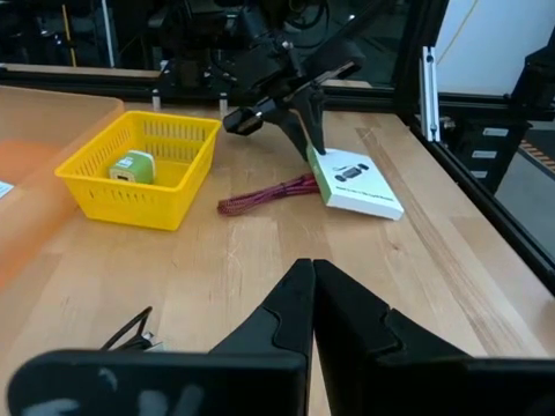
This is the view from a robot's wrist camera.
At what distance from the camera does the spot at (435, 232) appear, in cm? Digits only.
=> 38.0
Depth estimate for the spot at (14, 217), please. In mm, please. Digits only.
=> 271
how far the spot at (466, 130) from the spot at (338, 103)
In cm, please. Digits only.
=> 23.5
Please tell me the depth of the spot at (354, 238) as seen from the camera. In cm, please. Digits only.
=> 36.0
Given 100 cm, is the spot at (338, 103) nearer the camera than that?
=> Yep
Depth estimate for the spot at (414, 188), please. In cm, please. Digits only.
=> 44.9
